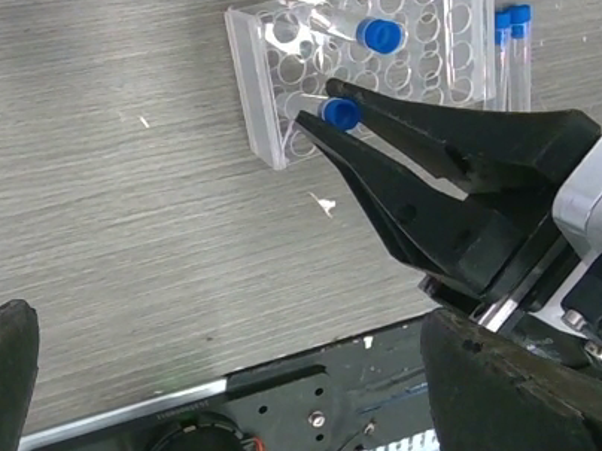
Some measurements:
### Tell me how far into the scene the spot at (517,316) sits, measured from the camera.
20.2 cm

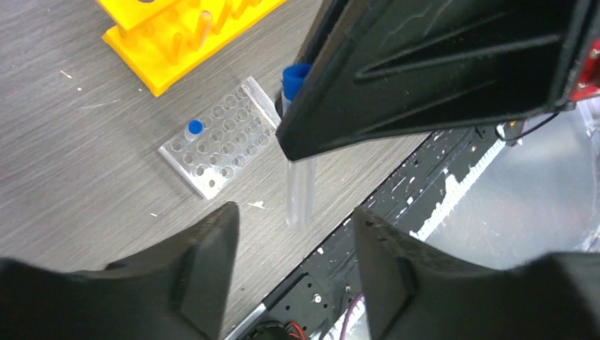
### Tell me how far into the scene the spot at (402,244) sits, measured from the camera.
9.3 cm

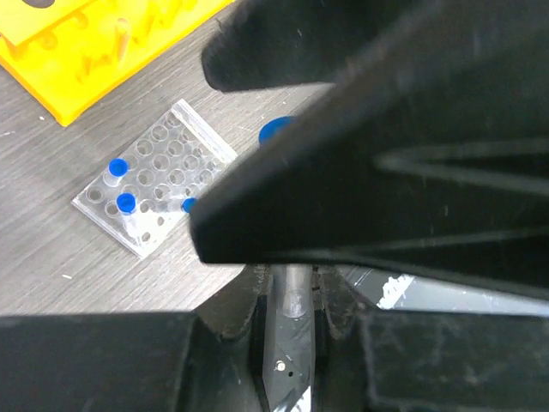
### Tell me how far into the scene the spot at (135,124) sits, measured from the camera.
36.2 cm

